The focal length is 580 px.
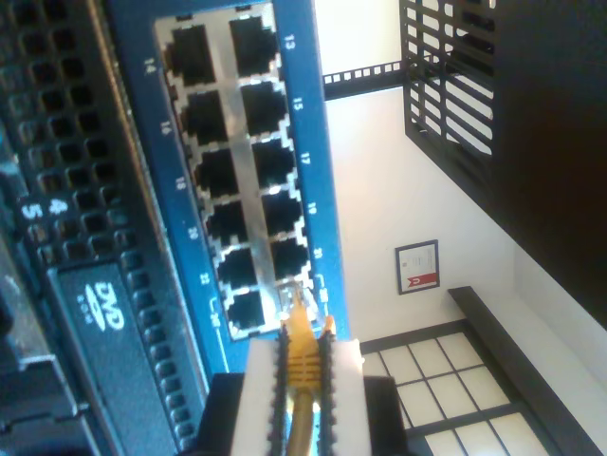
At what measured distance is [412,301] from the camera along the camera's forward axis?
3.850 meters

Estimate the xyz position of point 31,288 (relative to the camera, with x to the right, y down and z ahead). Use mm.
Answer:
(-64, 14, 133)

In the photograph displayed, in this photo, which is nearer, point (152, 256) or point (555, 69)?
point (152, 256)

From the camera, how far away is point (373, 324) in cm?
388.9

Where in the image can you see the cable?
(302, 365)

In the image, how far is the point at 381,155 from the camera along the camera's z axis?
3103mm

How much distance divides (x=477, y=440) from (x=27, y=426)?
3325 mm

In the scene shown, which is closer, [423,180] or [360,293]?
[423,180]

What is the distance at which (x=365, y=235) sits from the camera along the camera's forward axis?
339.7 centimetres

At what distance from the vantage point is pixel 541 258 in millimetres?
363

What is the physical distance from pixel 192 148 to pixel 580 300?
0.268 m

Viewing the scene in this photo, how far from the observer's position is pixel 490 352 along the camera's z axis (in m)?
3.580

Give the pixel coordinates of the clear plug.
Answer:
(296,306)

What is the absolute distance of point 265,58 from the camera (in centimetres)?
12.9

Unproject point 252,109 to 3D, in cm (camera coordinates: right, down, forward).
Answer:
(-1.3, -2.7, 13.4)

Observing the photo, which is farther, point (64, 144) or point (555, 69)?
point (555, 69)

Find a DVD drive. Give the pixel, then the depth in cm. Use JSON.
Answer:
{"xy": [105, 314], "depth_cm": 13.9}

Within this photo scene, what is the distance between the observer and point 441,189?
3.336 metres

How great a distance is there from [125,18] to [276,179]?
0.049 meters

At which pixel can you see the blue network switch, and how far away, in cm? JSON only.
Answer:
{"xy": [308, 142], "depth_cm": 14.1}

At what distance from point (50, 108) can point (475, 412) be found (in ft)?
11.368
